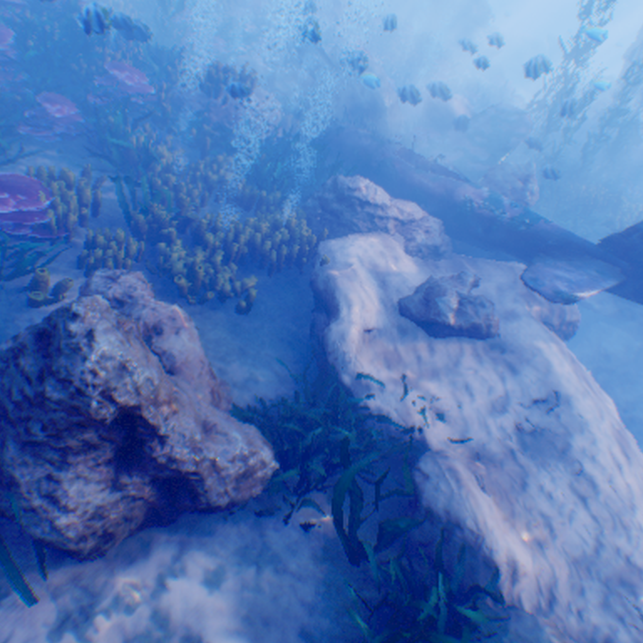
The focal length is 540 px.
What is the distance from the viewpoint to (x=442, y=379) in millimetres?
8751

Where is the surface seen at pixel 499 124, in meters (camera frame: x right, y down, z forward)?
(5.84, -6.45, 16.46)

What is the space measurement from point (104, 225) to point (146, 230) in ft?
3.28

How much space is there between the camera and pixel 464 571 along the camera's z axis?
6.16m

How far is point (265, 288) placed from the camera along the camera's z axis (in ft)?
31.6

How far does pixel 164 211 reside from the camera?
9404mm

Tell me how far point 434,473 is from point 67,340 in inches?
168

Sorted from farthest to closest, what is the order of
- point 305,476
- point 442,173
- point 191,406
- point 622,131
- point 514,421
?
point 622,131 → point 442,173 → point 514,421 → point 305,476 → point 191,406

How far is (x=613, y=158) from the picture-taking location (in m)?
19.1

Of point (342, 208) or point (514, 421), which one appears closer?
point (514, 421)

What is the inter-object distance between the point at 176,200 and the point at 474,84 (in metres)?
22.4

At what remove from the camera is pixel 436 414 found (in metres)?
8.15

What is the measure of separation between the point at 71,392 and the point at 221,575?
89.6 inches

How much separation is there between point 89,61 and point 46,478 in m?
11.2

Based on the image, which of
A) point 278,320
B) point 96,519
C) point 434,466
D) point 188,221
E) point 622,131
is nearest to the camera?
point 96,519

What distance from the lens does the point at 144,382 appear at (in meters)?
5.03

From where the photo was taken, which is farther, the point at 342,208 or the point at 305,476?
the point at 342,208

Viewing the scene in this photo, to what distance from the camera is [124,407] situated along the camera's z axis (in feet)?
16.1

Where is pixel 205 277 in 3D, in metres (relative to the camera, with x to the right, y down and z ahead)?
(-1.90, -0.79, 8.92)

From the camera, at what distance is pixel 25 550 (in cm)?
540

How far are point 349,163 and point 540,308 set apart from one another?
6312mm

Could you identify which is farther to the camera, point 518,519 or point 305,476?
point 518,519

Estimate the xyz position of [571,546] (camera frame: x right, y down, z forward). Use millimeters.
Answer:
(3014, 2631, 6764)
